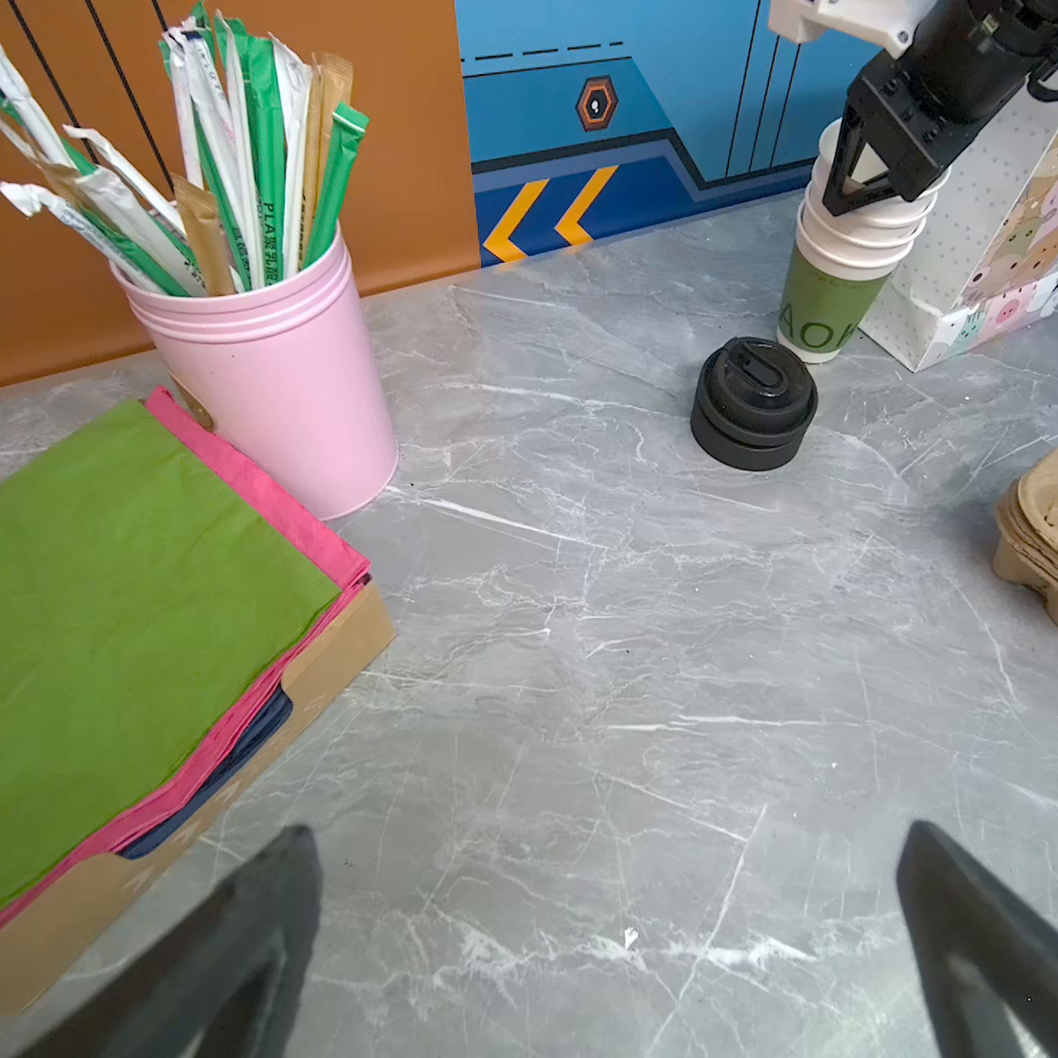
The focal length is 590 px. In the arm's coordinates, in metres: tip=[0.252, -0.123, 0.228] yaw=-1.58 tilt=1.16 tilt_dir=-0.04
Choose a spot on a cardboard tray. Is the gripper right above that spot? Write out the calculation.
Cardboard tray: pixel (336, 659)
Spot straight below the gripper: (571, 982)
Error right in the picture ≈ -0.127 m
Error up in the picture ≈ 0.125 m
Picture right, in the arm's axes = (cos(yaw), sin(yaw)) = (cos(-1.58), sin(-1.58)) = (-0.009, -1.000)
Picture up, in the arm's axes = (-sin(yaw), cos(yaw)) = (1.000, -0.009)
Move = error right * picture right + error up * picture up = -0.127 * (-0.009, -1.000) + 0.125 * (1.000, -0.009) = (0.126, 0.126) m
Target = tip + move = (0.252, -0.123) + (0.126, 0.126) = (0.378, 0.003) m
Distance to move = sqrt(0.126^2 + 0.126^2) = 0.178 m
Lined up (within 0.02 m)? 0.178 >= 0.02, so no
